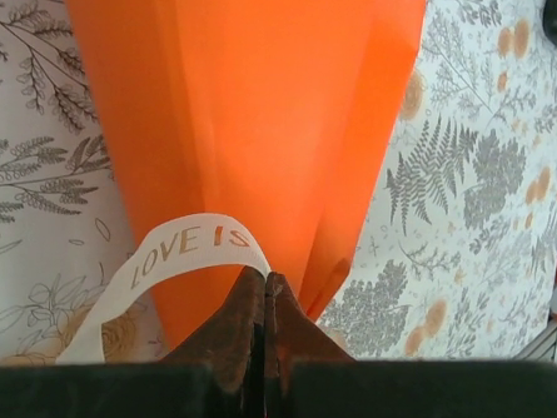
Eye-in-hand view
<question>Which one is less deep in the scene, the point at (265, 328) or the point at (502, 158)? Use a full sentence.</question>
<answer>Between the point at (502, 158) and the point at (265, 328), the nearer to the camera turns out to be the point at (265, 328).</answer>
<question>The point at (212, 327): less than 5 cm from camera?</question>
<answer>nope</answer>
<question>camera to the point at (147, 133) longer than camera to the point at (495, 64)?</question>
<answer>nope</answer>
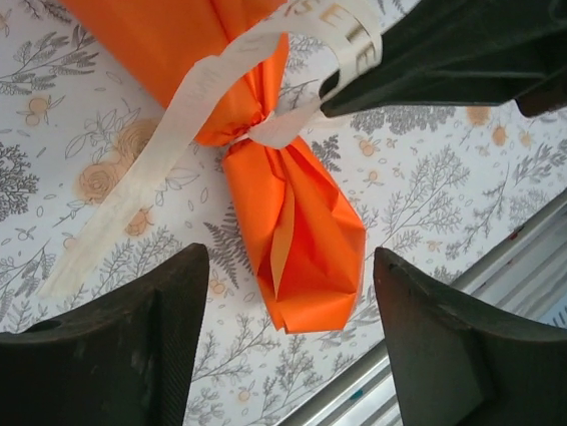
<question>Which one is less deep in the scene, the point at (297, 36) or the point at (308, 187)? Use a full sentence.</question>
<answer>Between the point at (308, 187) and the point at (297, 36), the nearer to the camera turns out to be the point at (308, 187).</answer>
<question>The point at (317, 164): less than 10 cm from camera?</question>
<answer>nope</answer>
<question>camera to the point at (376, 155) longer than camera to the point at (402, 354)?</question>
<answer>yep</answer>
